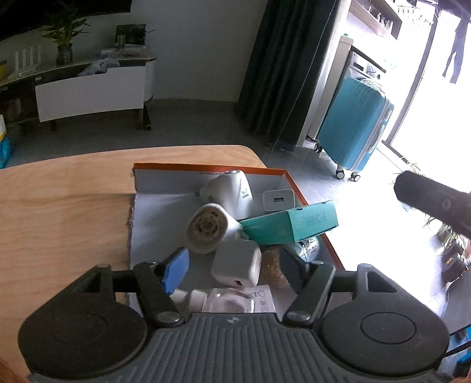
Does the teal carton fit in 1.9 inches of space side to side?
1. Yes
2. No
1. Yes
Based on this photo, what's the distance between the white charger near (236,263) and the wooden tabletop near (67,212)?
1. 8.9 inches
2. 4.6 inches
1. 8.9 inches
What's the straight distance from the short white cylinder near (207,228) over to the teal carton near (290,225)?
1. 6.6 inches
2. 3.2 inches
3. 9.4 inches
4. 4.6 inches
2. 3.2 inches
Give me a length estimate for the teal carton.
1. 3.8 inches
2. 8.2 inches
1. 3.8 inches
